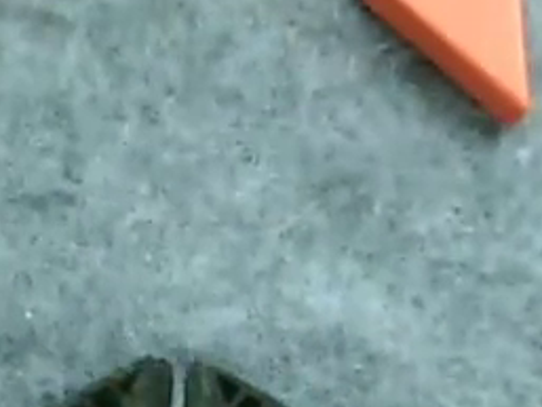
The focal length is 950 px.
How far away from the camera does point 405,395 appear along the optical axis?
0.466ft

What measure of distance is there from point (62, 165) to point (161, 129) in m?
0.02

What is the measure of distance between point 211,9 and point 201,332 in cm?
5.4

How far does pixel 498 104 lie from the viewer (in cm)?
15.0

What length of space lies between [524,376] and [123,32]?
0.08 m

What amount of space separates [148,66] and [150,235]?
0.03 m

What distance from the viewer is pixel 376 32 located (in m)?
0.16

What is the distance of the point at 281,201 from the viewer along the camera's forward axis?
0.15m

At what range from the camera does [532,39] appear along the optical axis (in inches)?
6.25

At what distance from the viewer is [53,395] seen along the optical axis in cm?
14.2

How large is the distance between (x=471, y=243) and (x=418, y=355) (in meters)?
0.02

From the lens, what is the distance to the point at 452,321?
0.477ft

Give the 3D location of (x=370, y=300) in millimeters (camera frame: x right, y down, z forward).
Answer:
(15, 15, 146)

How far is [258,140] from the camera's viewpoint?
6.02 inches

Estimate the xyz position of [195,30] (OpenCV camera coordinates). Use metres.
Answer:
(-0.013, -0.029, 0.158)

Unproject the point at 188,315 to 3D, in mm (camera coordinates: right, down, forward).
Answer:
(-13, 17, 145)

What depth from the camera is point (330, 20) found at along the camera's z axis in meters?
0.16
